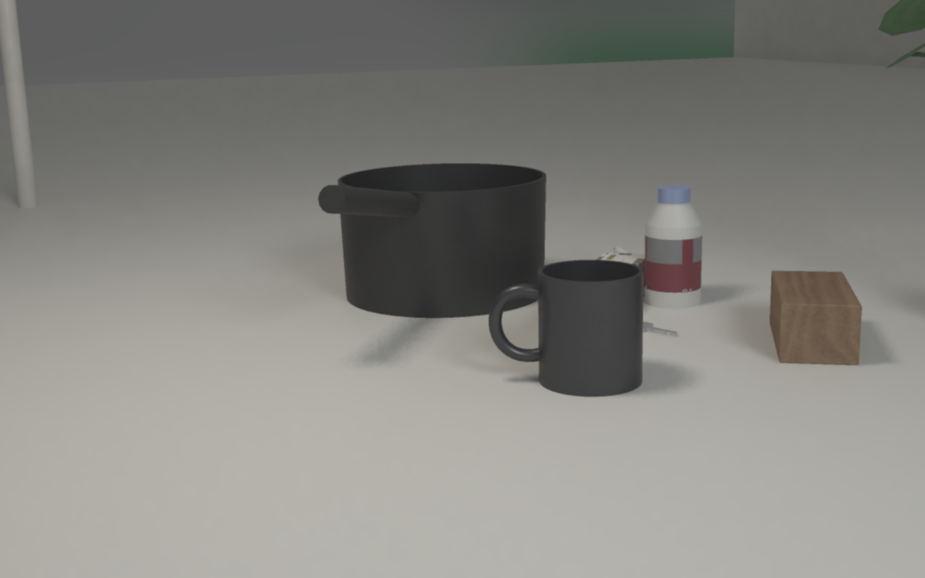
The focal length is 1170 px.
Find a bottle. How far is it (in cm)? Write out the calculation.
Location: (673, 251)
Edges: (672, 308), (674, 185)
Size in the image = √((674 − 672)² + (308 − 185)²) = 123 px
Actual size ≈ 11.2 cm
Distance = focal length × actual size ÷ size in the image = 1170 × 11.2 ÷ 123 = 106.5 cm
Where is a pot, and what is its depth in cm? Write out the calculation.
Location: (439, 236)
Edges: (342, 240), (544, 240)
Size in the image = 544 − 342 = 202 px
Actual size ≈ 19.0 cm
Distance = focal length × actual size ÷ size in the image = 1170 × 19.0 ÷ 202 = 110.0 cm
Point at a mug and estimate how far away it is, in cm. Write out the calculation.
Location: (582, 326)
Edges: (488, 326), (642, 328)
Size in the image = √((642 − 488)² + (328 − 326)²) = 154 px
Actual size ≈ 11.2 cm
Distance = focal length × actual size ÷ size in the image = 1170 × 11.2 ÷ 154 = 85.1 cm
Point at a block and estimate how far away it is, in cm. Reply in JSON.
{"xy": [814, 318], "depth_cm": 88.9}
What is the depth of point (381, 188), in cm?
120.2
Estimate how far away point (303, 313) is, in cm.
108.6
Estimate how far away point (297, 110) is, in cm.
337.0
